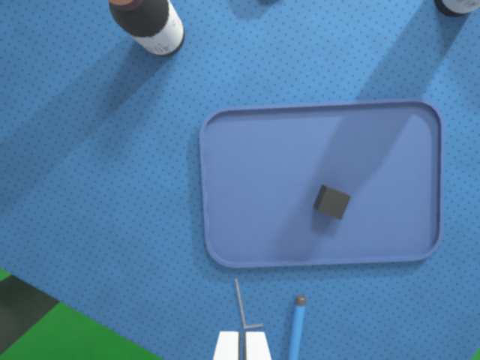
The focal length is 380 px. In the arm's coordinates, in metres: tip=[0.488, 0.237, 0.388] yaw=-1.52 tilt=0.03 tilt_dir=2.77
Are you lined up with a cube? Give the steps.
Cube: at (331, 202)
Going straight down, the gripper lands at: (244, 200)
Gap right in the image ≈ 0.090 m
Gap up in the image ≈ 0.004 m
Image right, in the arm's axes = (cos(yaw), sin(yaw)) = (cos(-1.52), sin(-1.52)) = (0.051, -0.999)
Image up, in the arm's axes = (-sin(yaw), cos(yaw)) = (0.999, 0.051)
Move = gap right * image right + gap up * image up = 0.090 * (0.051, -0.999) + 0.004 * (0.999, 0.051) = (0.009, -0.090) m
Target = tip + move = (0.488, 0.237) + (0.009, -0.090) = (0.497, 0.147) m
Distance to move = sqrt(0.009^2 + (-0.090)^2) = 0.090 m
Lined up (within 0.02 m)? 0.090 >= 0.02, so no
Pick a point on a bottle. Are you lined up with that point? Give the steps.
Bottle: at (150, 24)
Going straight down, the gripper lands at: (244, 200)
Gap right in the image ≈ -0.078 m
Gap up in the image ≈ 0.161 m
Image right, in the arm's axes = (cos(yaw), sin(yaw)) = (cos(-1.52), sin(-1.52)) = (0.051, -0.999)
Image up, in the arm's axes = (-sin(yaw), cos(yaw)) = (0.999, 0.051)
Move = gap right * image right + gap up * image up = -0.078 * (0.051, -0.999) + 0.161 * (0.999, 0.051) = (0.157, 0.086) m
Target = tip + move = (0.488, 0.237) + (0.157, 0.086) = (0.645, 0.323) m
Distance to move = sqrt(0.157^2 + 0.086^2) = 0.179 m
Lined up (within 0.02 m)? 0.179 >= 0.02, so no
